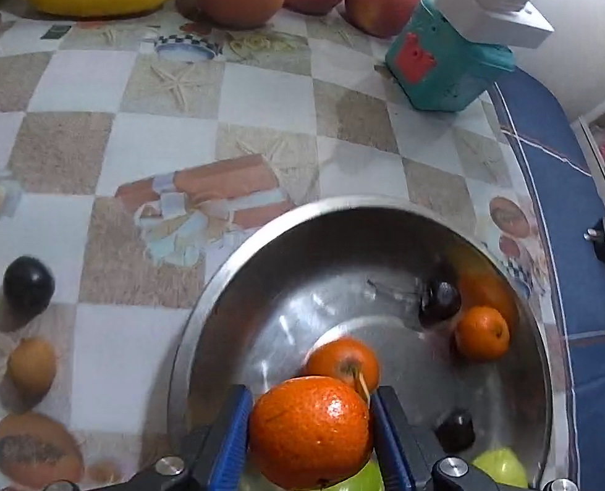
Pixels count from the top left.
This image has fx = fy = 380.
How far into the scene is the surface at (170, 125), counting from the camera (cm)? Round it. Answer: ~22 centimetres.
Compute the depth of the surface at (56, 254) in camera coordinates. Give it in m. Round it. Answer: ~0.17 metres.
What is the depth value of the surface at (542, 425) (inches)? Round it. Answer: ~8 inches.
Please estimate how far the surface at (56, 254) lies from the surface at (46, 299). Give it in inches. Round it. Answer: ~1 inch.
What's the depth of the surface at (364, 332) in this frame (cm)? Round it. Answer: ~21 centimetres.
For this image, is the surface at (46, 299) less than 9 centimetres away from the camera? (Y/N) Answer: N.
